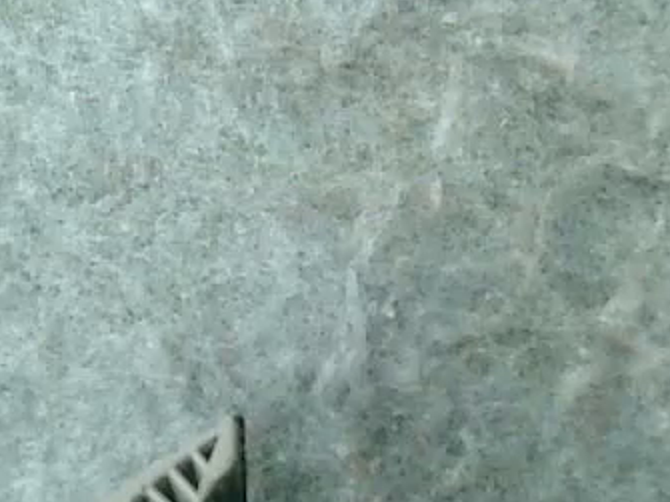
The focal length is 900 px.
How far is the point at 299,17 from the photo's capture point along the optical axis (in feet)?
0.56

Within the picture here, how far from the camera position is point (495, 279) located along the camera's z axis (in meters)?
0.15

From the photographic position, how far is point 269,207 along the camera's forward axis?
0.16 meters

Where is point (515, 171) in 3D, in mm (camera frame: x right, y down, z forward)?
(31, -14, 159)

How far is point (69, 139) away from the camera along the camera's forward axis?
16.3 centimetres

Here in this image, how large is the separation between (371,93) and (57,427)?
0.260ft

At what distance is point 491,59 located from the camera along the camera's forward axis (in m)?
0.17

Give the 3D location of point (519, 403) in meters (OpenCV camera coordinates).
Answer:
(0.030, 0.025, 0.145)

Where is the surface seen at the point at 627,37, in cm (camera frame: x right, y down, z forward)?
(5.3, -3.8, 16.8)

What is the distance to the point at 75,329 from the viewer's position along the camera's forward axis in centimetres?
15.1

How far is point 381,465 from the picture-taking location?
142 millimetres

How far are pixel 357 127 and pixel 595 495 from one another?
7.5cm

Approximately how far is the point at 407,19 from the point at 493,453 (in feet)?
0.27

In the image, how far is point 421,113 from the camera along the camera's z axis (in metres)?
0.16

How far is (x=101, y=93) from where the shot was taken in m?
0.17

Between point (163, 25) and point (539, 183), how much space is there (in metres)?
0.07

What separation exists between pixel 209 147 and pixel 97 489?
6.2 cm

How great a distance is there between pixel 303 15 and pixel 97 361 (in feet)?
0.24
